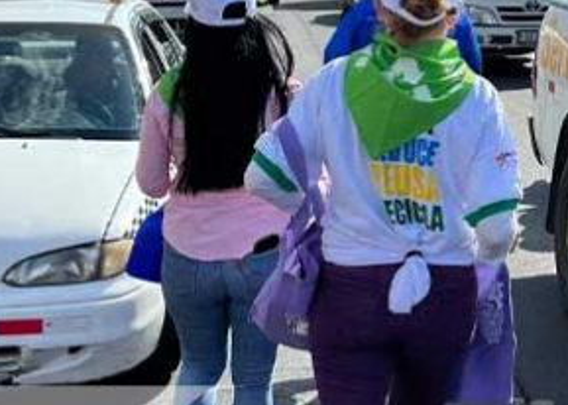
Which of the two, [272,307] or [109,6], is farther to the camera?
[109,6]

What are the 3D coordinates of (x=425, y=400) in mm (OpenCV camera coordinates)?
(355, 496, 3515)

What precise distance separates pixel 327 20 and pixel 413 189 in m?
24.9

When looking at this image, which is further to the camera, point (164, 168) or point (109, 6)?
point (109, 6)

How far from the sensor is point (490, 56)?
59.2 ft

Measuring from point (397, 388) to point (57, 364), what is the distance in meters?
1.91

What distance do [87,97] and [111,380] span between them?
1.39 meters

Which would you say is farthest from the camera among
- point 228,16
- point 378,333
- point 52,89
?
point 52,89

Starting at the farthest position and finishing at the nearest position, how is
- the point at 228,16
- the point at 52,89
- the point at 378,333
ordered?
1. the point at 52,89
2. the point at 228,16
3. the point at 378,333

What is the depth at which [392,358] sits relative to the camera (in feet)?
11.1

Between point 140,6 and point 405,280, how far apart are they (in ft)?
14.6

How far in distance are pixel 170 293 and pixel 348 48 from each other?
6.48 ft

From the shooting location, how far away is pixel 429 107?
3292mm

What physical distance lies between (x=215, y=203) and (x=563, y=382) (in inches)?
91.8

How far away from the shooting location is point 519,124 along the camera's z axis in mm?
13442

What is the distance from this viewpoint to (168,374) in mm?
6043

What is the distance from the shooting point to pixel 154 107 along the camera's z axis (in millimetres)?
4327

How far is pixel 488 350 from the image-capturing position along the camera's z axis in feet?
11.7

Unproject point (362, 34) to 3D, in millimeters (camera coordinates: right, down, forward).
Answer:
(332, -710, 6035)

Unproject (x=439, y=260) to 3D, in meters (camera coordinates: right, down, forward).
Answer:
(0.37, 0.14, 3.34)

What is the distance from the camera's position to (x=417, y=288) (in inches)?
127

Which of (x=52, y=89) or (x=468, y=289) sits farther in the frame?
(x=52, y=89)

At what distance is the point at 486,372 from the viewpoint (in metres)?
3.56
